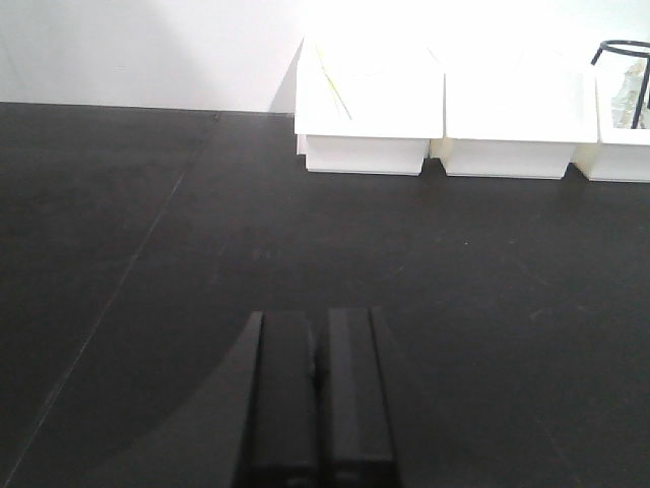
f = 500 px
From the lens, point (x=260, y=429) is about 78 mm away.
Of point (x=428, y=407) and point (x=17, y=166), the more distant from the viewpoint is point (x=17, y=166).
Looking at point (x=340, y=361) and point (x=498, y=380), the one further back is point (x=498, y=380).
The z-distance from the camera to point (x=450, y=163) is 552 mm.
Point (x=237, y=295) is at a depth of 375 mm.
